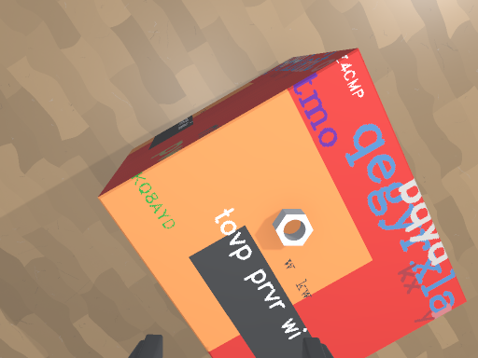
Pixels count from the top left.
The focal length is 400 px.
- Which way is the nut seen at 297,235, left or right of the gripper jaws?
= right
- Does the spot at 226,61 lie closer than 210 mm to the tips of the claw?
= Yes.
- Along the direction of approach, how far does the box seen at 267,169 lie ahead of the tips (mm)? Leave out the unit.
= 27
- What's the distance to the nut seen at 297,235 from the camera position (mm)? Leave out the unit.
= 156
